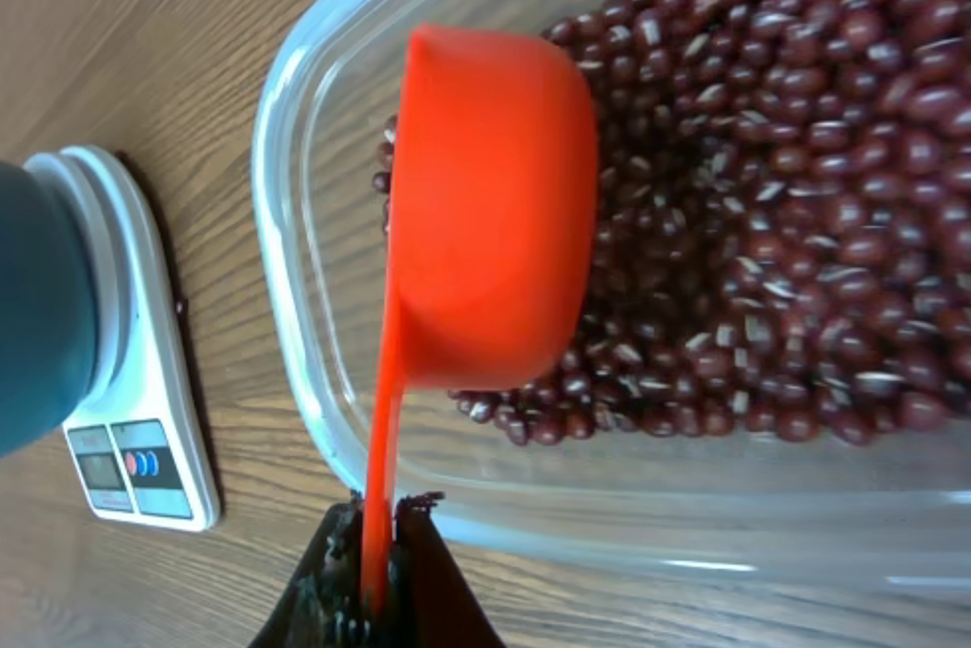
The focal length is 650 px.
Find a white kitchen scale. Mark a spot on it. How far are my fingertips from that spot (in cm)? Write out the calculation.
Where the fingertips would meet: pixel (394, 540), depth ≈ 9.5 cm
White kitchen scale: pixel (133, 434), depth ≈ 35.1 cm
Forward = object depth − fingertip depth = 35.1 − 9.5 = 25.6 cm
Right of the fingertips ≈ -14.3 cm
Down from the fingertips ≈ 3.7 cm
Straight-line distance = √(forward² + right² + down²) = √(25.6² + (-14.3)² + 3.7²) = 29.6 cm
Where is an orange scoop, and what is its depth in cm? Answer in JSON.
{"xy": [494, 171], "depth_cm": 9.0}
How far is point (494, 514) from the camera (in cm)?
21.1
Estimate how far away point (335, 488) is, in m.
0.27
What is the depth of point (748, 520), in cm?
15.8
